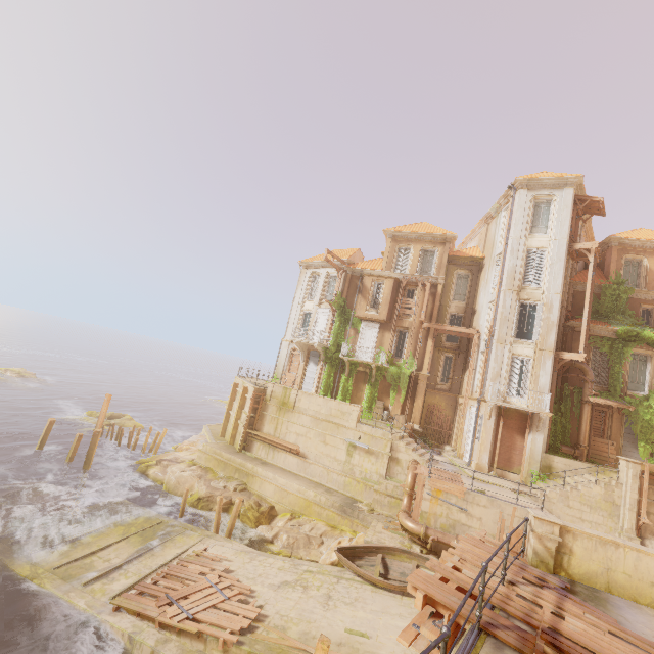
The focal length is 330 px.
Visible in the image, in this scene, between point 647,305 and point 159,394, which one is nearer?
point 647,305

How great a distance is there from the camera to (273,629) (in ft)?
37.1

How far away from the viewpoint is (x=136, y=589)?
12891mm

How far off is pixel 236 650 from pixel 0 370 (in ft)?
190

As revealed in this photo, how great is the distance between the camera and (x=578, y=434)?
21.1m

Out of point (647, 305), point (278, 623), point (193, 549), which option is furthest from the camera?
point (647, 305)

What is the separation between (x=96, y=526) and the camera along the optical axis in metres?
17.0

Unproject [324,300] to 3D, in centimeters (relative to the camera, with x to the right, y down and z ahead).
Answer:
(-25, -255, 3194)

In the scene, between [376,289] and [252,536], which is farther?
[376,289]

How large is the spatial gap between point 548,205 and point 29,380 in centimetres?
6624

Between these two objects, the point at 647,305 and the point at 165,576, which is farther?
the point at 647,305

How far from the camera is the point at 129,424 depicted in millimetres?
35844

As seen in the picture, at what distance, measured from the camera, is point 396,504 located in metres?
19.4

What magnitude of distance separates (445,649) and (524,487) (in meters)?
19.4

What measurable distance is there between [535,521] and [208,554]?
14.9 m

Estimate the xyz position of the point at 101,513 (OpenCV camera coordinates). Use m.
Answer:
(-12.65, 10.47, 18.36)

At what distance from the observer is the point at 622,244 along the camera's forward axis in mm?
25234

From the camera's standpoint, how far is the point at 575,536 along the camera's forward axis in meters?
7.79

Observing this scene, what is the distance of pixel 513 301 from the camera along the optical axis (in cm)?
2248

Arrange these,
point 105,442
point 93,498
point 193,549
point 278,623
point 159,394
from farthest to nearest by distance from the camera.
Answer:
point 159,394 > point 105,442 > point 93,498 > point 193,549 > point 278,623

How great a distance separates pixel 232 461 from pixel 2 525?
1193 centimetres

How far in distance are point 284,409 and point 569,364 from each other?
20129 millimetres

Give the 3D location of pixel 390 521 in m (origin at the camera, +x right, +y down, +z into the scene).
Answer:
(3.60, 10.98, 18.44)
